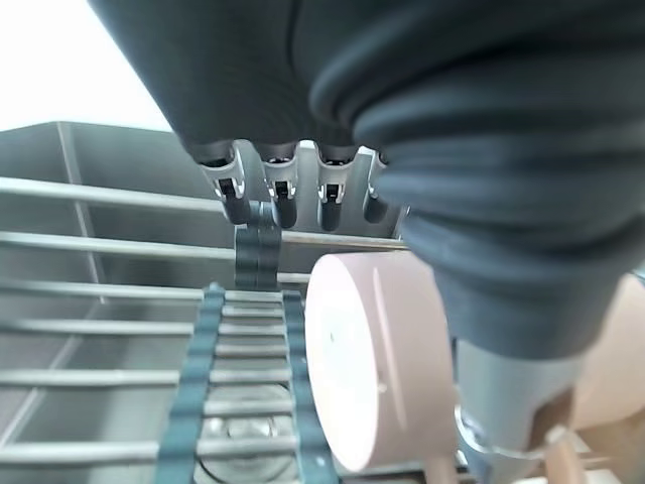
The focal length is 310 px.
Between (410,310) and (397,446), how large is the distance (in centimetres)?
3.5

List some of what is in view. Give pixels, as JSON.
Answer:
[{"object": "cup", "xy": [368, 369]}]

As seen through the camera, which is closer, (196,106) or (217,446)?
(196,106)

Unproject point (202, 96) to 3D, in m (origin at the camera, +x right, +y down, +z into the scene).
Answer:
(-0.031, -0.039, 0.076)

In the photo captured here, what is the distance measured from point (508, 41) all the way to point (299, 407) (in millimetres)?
130

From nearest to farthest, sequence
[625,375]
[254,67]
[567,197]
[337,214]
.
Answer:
1. [567,197]
2. [254,67]
3. [625,375]
4. [337,214]

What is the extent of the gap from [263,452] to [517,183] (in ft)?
0.43

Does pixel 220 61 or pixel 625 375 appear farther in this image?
pixel 625 375

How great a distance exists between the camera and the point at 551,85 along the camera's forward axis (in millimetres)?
44

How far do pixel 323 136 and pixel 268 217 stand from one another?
0.10 meters

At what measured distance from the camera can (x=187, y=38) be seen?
60mm

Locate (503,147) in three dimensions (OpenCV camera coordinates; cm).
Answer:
(2.7, -1.7, 4.9)

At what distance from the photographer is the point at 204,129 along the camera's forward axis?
3.49 inches

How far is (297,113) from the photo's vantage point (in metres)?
0.08

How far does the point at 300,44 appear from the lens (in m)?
0.06

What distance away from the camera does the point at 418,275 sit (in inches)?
3.80

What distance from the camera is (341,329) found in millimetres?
101

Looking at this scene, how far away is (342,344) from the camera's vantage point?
0.330ft
